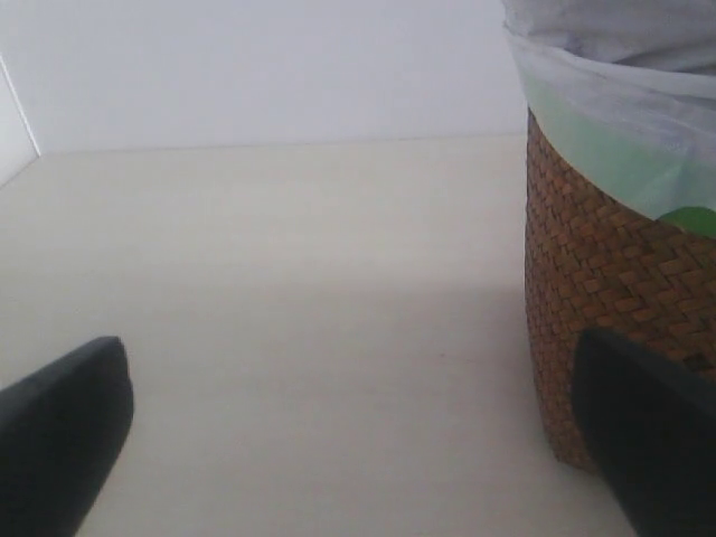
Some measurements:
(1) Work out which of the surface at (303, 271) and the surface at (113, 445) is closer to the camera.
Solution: surface at (113, 445)
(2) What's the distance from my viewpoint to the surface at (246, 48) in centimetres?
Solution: 63.0
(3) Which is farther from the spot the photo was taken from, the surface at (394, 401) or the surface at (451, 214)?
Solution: surface at (451, 214)
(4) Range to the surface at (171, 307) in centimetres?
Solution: 43.5
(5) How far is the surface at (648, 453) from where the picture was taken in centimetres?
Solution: 9.3
